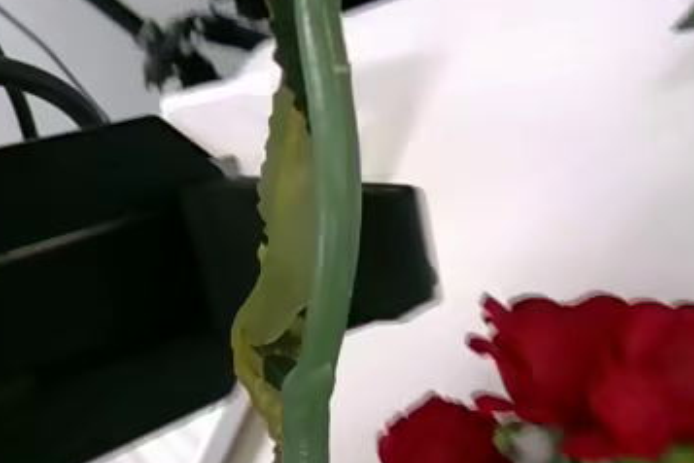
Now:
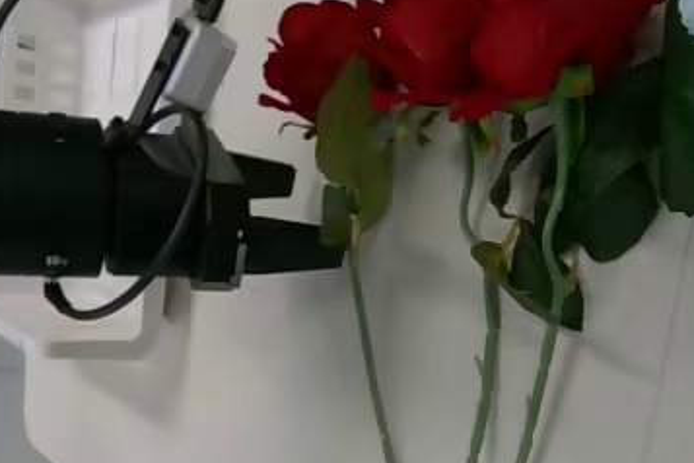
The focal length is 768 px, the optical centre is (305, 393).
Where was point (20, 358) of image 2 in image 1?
hidden
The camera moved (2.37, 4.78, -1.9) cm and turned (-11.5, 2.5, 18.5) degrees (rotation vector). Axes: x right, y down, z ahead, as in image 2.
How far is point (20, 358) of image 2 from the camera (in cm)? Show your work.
Same point in image 1: hidden, so can't triangulate
Depth ≈ 243.0 cm
